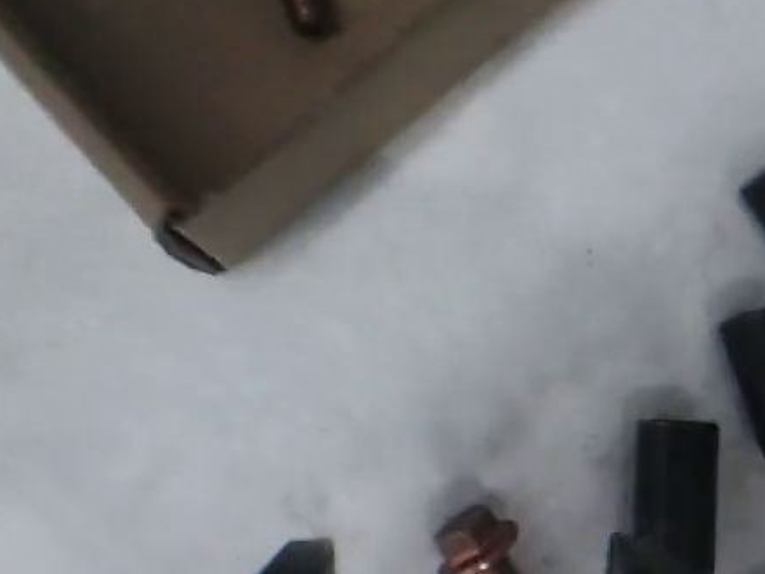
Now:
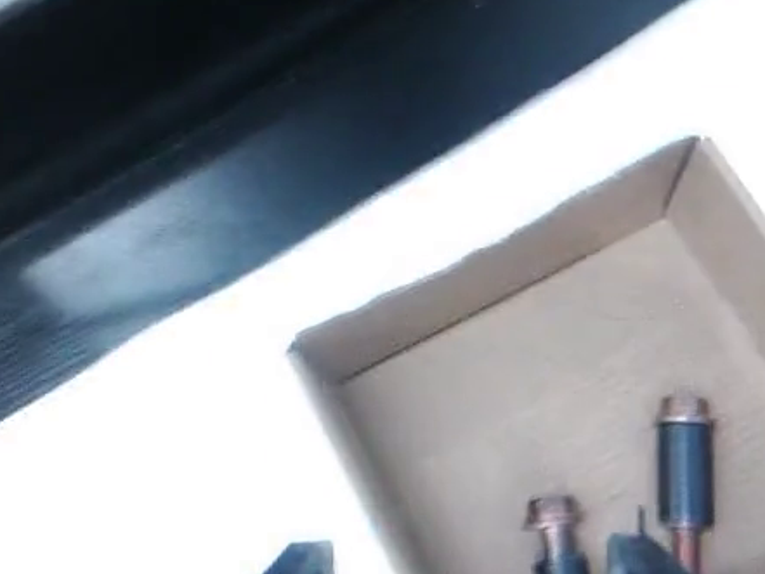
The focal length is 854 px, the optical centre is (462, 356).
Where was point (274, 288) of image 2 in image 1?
out of view
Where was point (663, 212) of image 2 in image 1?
out of view
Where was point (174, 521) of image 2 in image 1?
out of view
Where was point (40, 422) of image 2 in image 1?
out of view
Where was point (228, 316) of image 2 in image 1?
out of view
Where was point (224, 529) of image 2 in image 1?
out of view
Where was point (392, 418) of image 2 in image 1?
out of view
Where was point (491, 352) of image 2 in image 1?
out of view
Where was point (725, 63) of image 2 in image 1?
out of view
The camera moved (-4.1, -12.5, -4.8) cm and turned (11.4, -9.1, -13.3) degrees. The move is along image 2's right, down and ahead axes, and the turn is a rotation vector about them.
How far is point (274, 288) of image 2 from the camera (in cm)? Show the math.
In image 1: out of view, so can't triangulate
Depth by eye: about 32.1 cm
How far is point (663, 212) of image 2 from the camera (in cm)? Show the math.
In image 1: out of view, so can't triangulate
Depth by eye: about 29.9 cm
